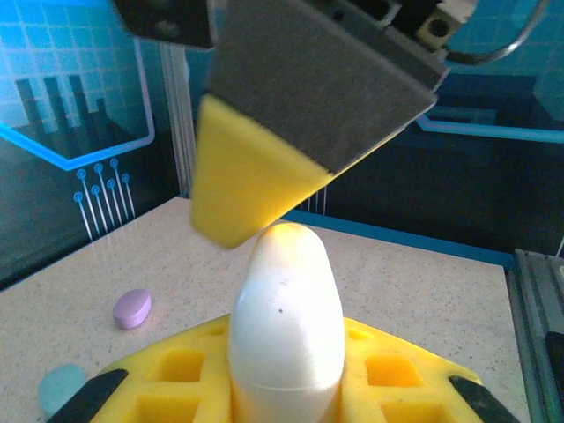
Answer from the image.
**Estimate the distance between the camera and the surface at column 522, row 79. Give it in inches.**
20.3 in.

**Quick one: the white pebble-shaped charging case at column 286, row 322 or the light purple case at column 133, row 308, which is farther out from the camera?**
The light purple case.

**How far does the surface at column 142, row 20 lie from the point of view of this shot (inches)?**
5.6 in.

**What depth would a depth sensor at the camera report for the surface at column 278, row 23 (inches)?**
3.1 in.

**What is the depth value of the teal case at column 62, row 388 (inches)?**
13.7 in.

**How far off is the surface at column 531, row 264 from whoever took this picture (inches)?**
22.4 in.

